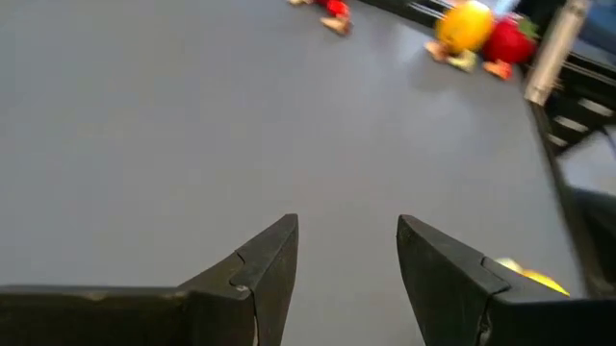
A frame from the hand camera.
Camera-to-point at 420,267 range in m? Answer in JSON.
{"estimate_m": 0.080}
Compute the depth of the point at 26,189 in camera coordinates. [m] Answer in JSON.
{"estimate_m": 0.218}
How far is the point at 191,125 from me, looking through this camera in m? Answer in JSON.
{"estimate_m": 0.284}
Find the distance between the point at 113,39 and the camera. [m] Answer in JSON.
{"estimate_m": 0.318}
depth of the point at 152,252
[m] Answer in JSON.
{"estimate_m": 0.217}
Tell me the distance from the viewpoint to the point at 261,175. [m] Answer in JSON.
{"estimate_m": 0.274}
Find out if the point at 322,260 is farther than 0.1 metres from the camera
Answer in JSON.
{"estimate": true}
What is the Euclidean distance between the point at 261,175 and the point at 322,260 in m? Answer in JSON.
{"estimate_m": 0.090}
